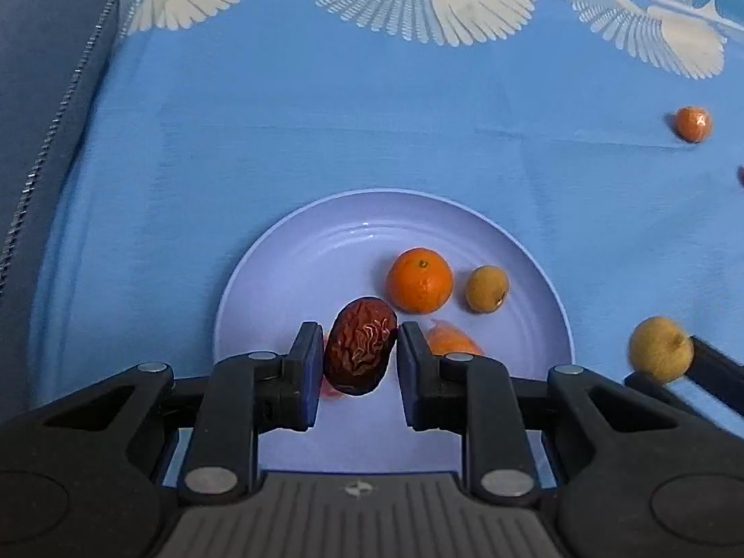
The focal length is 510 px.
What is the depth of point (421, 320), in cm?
29.2
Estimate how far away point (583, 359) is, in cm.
29.0
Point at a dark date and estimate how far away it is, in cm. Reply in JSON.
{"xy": [364, 329], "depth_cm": 13.7}
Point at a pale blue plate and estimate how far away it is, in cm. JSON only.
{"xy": [334, 249], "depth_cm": 30.6}
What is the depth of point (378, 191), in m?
0.32
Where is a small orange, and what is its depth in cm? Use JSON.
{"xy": [420, 277], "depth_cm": 28.1}
